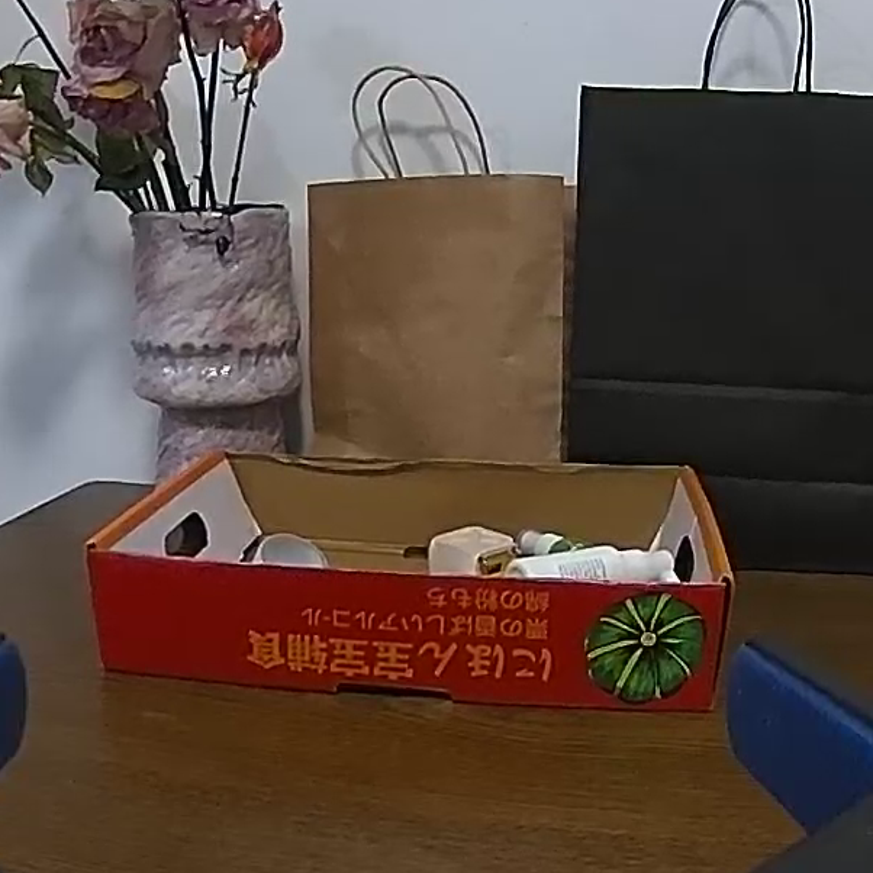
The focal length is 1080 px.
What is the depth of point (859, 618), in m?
0.613
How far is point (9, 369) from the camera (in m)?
0.995
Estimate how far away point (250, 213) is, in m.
0.783
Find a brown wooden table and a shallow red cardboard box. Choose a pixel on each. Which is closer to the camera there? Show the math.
Brown wooden table: at (379, 793), depth ~ 44.2 cm
Shallow red cardboard box: at (408, 641), depth ~ 52.3 cm
Depths: 44.2 < 52.3
Answer: brown wooden table
